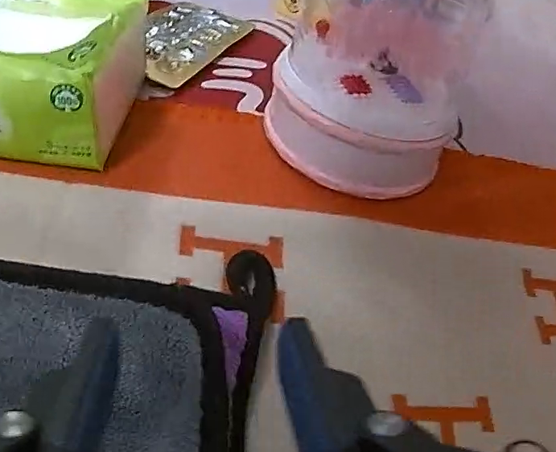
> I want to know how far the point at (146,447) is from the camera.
13.6 cm
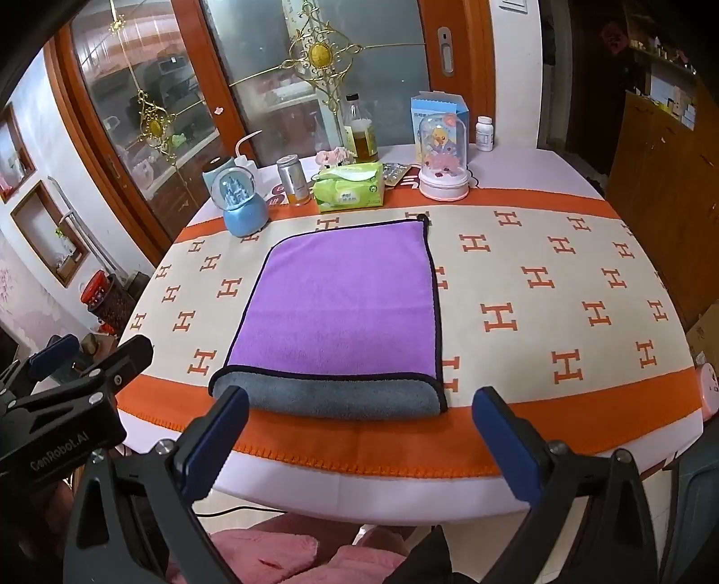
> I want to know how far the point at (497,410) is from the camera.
8.9 cm
